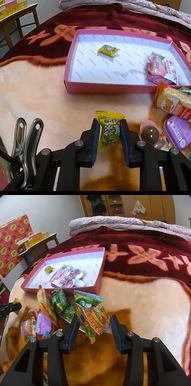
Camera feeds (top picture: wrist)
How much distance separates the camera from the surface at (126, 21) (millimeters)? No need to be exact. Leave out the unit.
420
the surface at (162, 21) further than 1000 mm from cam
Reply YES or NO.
NO
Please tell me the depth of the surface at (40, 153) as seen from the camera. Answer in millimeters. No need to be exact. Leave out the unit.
66
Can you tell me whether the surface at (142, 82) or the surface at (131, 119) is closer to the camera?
surface at (131, 119)
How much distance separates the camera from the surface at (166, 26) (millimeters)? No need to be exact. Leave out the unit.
487
